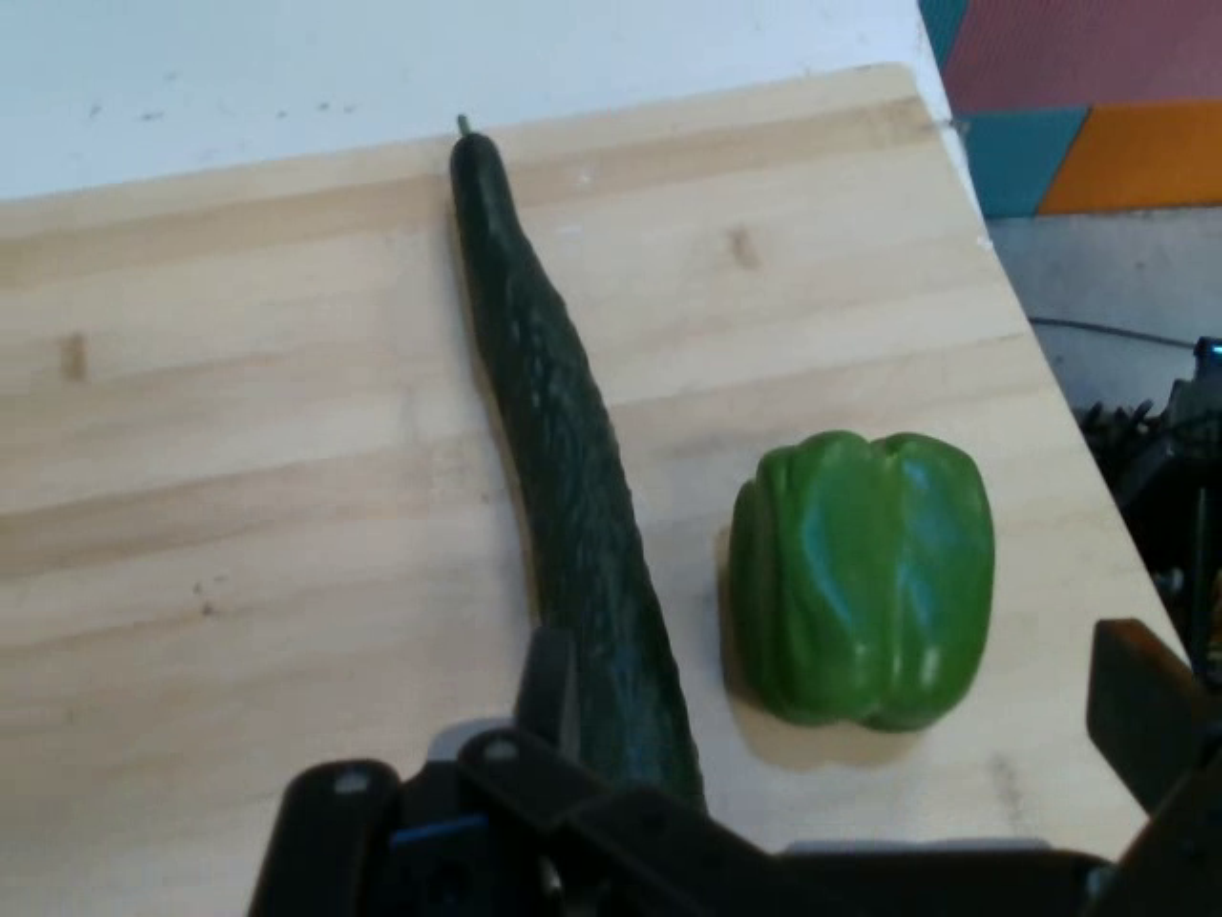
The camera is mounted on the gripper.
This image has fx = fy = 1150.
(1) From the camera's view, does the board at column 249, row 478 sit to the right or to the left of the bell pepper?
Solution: left
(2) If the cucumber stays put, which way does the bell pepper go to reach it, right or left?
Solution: left
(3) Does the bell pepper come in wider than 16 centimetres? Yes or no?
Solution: No.
